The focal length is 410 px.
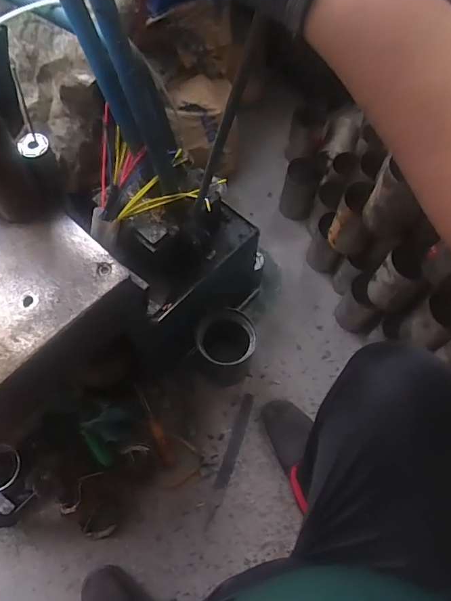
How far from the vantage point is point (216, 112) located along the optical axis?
1.046 metres

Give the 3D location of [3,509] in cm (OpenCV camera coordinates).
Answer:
(-43.4, 41.1, 76.5)

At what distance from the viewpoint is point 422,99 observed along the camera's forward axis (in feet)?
0.805

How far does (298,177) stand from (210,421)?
659mm

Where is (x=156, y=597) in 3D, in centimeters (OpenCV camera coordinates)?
(-13.4, 57.8, 74.1)

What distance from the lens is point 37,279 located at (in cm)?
54.3

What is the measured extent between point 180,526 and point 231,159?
889 millimetres

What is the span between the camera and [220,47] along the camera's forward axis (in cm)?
109.6

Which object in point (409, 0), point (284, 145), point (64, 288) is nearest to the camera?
point (409, 0)

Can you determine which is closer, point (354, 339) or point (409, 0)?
point (409, 0)

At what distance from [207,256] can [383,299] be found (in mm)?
393

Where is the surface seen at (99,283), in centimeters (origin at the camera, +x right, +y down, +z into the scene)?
(-16.4, -1.8, 54.3)

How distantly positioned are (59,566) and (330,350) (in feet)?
2.395

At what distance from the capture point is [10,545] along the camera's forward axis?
2.509 feet

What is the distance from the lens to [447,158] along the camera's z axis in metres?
0.250

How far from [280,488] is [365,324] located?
1.360 ft

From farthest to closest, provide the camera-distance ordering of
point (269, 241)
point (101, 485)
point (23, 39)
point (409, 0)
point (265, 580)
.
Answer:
point (269, 241)
point (101, 485)
point (23, 39)
point (265, 580)
point (409, 0)

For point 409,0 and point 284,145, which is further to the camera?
point 284,145

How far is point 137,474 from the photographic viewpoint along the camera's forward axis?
0.818 metres

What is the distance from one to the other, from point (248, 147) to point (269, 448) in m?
0.901

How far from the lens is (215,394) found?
0.922m

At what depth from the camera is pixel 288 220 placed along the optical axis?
1.117 meters

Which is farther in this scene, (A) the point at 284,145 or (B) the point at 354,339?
(A) the point at 284,145
